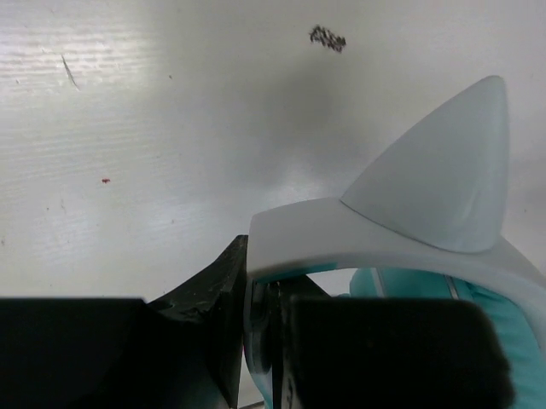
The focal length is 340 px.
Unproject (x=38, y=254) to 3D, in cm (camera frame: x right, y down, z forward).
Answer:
(-17.8, 3.6, 25.2)

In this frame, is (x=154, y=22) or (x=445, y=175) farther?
(x=154, y=22)

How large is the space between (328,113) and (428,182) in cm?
18.8

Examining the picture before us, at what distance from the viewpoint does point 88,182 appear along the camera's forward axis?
0.240 metres

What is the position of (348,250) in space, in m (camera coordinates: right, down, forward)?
(0.021, 0.012, 0.093)

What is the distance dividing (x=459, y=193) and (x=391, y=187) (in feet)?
0.058

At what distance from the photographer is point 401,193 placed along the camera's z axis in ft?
0.311

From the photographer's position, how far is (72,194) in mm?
240

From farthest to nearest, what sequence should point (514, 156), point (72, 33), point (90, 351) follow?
point (514, 156) → point (72, 33) → point (90, 351)

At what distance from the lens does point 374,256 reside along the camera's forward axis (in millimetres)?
92

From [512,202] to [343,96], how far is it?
248 millimetres

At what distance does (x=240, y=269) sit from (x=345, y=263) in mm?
30

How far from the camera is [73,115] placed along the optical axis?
21.9 centimetres

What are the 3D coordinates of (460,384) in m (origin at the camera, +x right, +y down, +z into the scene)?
(0.019, 0.018, 0.033)

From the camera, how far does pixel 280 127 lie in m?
0.260

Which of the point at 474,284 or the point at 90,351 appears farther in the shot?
the point at 474,284

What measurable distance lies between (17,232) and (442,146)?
0.914 feet

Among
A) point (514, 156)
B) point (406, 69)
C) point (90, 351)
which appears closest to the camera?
point (90, 351)

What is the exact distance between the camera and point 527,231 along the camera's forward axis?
0.396 m

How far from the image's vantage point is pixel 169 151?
0.805ft

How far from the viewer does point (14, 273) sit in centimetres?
25.4

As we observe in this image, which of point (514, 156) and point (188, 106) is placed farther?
point (514, 156)

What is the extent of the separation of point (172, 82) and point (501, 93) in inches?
7.76
